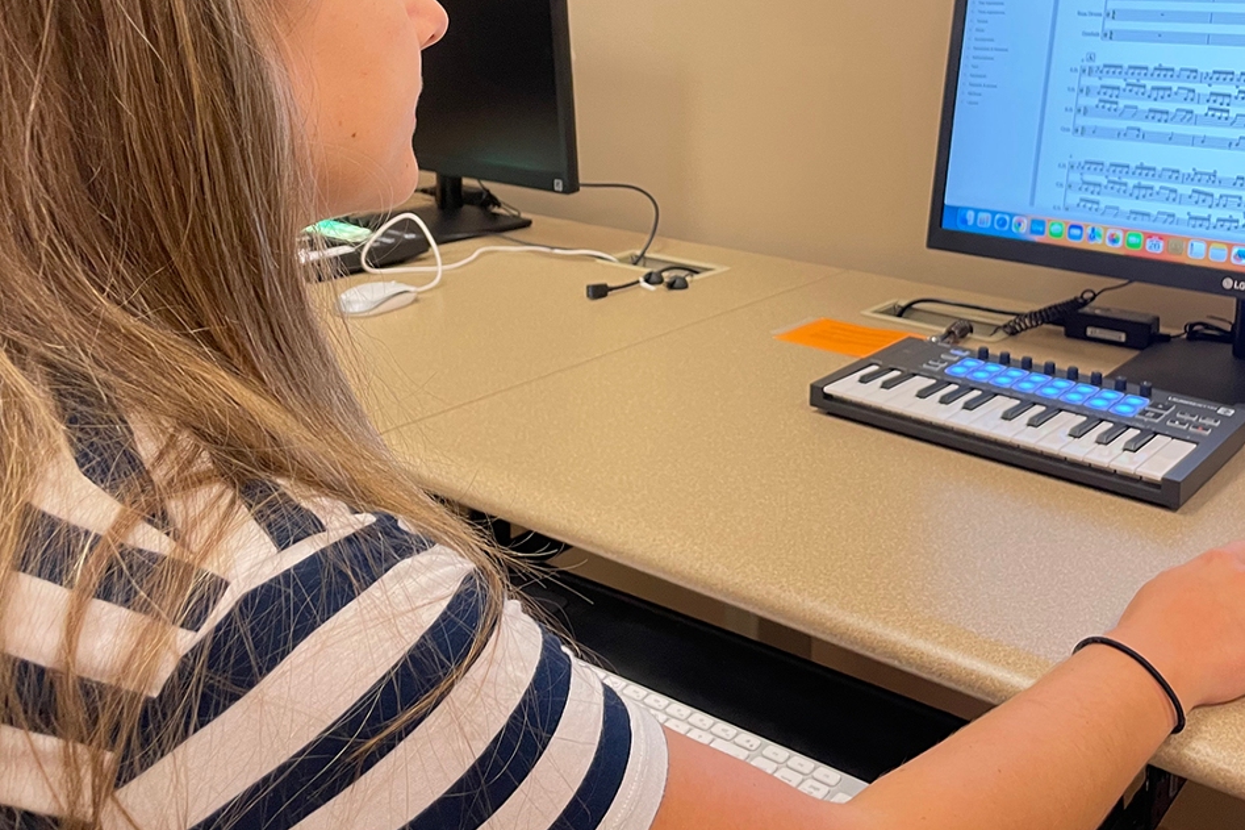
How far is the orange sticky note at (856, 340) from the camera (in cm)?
125.8
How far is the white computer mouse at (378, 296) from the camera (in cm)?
134.7
